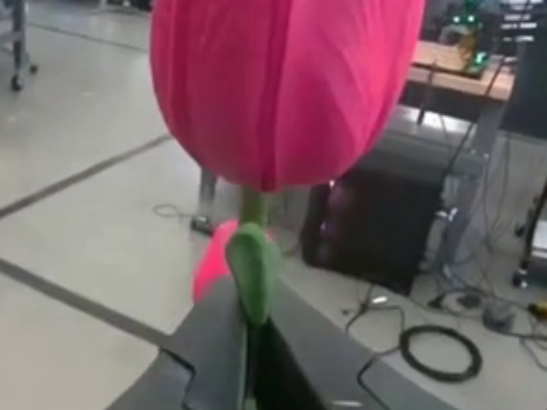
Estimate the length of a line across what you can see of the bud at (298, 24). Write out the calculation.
Physical span ≈ 3.9 cm
Endpoints: (153, 24), (419, 24)
Span in the image = 419 − 153 = 266 px
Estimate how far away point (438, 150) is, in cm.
230.6
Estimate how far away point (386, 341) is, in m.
2.075
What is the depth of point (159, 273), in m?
2.283
